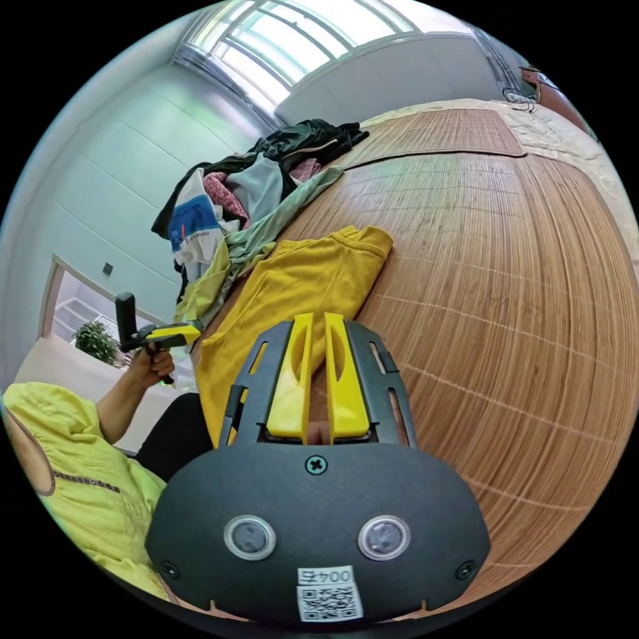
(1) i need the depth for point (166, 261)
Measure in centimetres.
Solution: It's roughly 166.5 centimetres from the lens.
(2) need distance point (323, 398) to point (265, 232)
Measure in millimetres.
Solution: Close to 544 millimetres.
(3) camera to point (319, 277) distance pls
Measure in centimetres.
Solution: I'd say 32.0 centimetres.
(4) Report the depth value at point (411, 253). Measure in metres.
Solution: It's 0.250 metres away.
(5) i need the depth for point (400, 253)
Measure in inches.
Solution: Depth: 10.3 inches.
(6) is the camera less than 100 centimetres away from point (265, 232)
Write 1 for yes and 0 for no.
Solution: 1
